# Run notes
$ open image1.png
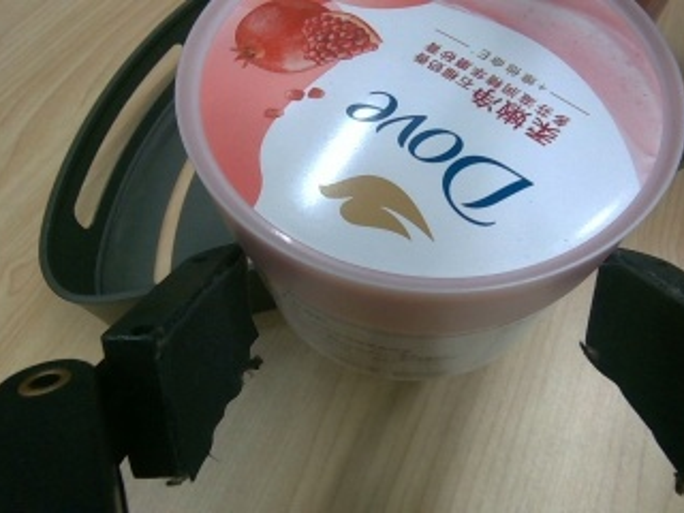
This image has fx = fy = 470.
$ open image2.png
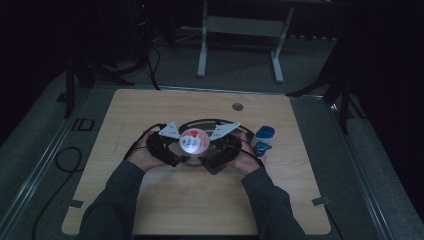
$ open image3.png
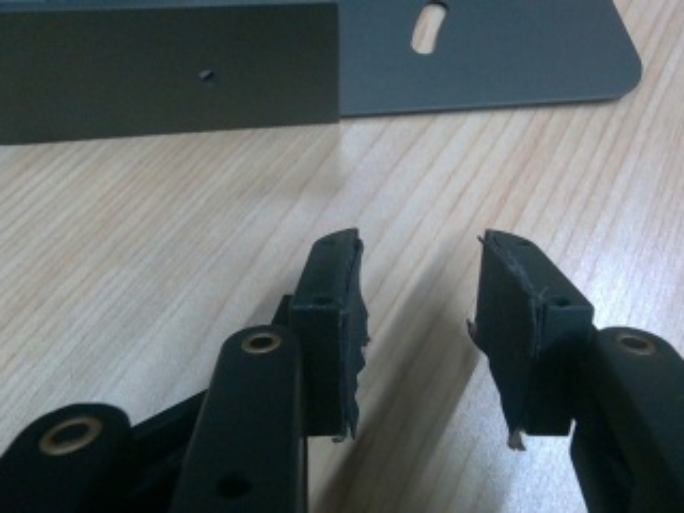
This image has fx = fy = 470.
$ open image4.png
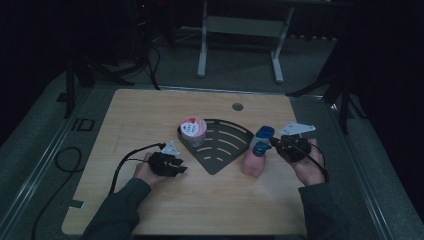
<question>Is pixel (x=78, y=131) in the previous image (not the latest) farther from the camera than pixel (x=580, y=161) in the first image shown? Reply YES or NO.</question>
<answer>YES</answer>
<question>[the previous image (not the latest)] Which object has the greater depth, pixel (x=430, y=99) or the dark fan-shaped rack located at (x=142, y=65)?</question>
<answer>pixel (x=430, y=99)</answer>
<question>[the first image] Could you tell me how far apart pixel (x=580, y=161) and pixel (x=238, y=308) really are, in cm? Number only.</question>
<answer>6.4</answer>
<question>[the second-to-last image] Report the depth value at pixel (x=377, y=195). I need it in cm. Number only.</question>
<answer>12.7</answer>
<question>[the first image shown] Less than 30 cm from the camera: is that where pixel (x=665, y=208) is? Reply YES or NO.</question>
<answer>YES</answer>
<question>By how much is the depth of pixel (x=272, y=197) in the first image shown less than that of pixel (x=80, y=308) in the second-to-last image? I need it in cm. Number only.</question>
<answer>4.2</answer>
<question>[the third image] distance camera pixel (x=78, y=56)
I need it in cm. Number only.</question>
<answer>10.8</answer>
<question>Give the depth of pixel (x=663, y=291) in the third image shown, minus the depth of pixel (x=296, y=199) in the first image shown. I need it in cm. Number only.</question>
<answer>4.3</answer>
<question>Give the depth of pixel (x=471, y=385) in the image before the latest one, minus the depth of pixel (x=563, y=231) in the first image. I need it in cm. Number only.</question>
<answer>4.1</answer>
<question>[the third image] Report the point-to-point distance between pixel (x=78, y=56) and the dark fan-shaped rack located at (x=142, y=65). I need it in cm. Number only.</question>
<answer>1.3</answer>
